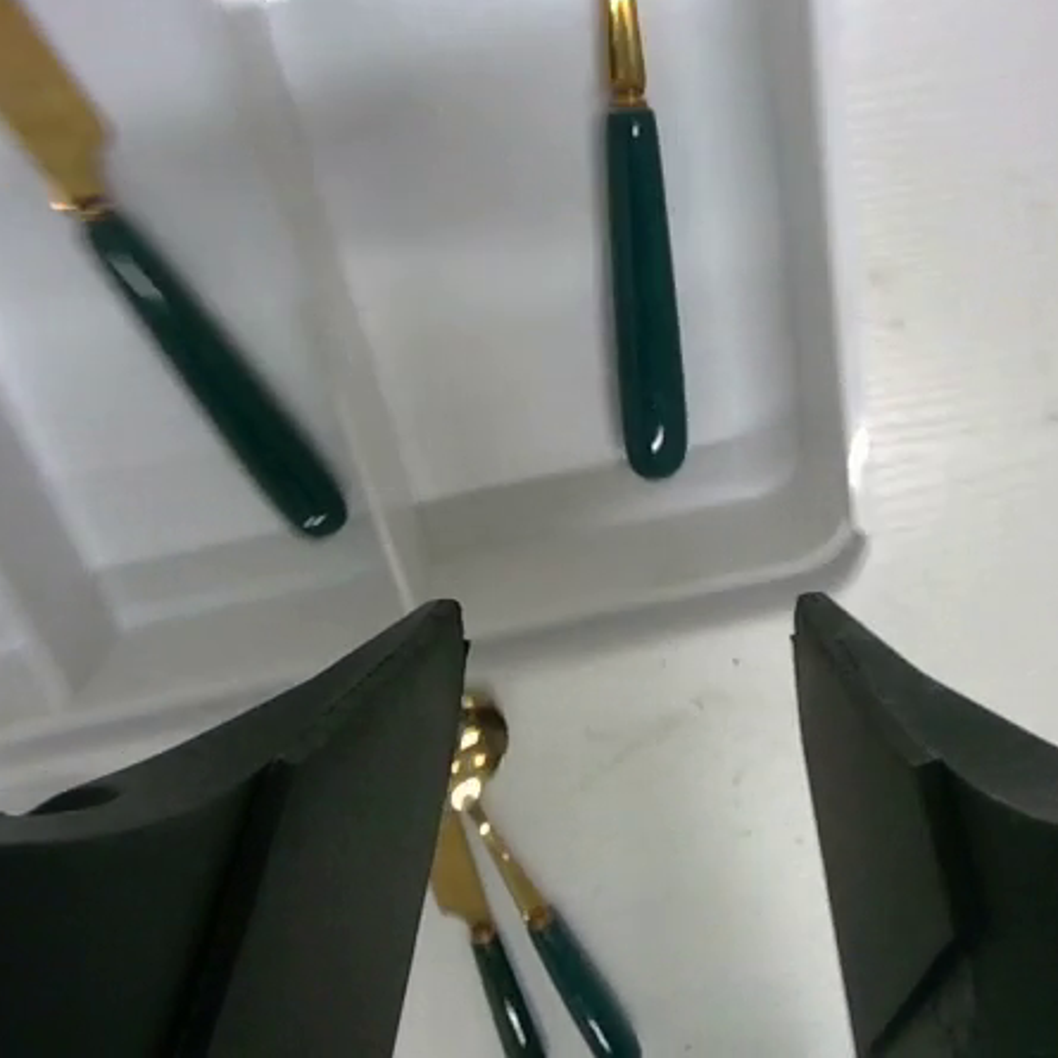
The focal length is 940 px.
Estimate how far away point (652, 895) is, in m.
0.31
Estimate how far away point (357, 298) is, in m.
0.20
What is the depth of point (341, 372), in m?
0.21
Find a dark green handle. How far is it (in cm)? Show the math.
Location: (650, 274)
Edges: (630, 107), (658, 479)
Span in pixels = √((658 - 630)² + (479 - 107)²) = 373 px
True span ≈ 8.1 cm
Depth = focal length × true span / span in pixels = 940 × 8.1 / 373 = 20.4 cm
